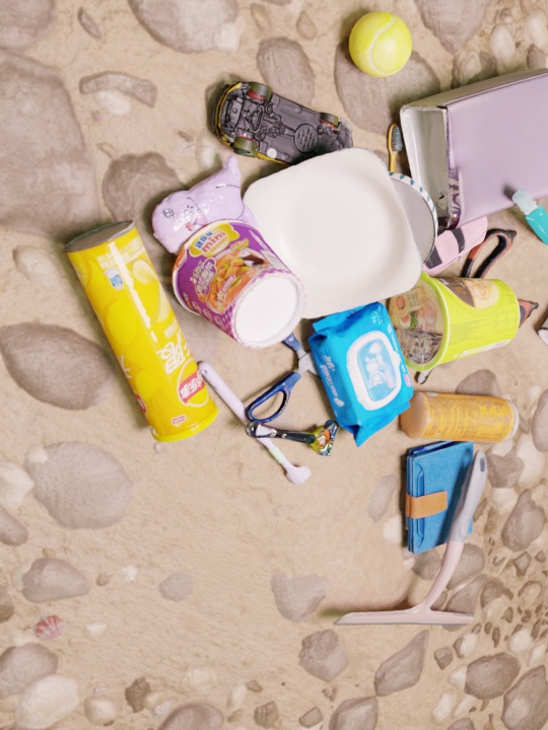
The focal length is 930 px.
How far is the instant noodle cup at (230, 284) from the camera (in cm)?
92.0
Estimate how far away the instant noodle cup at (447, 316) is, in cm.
106.9
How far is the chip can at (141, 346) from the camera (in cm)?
90.6
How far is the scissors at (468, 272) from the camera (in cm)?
113.9
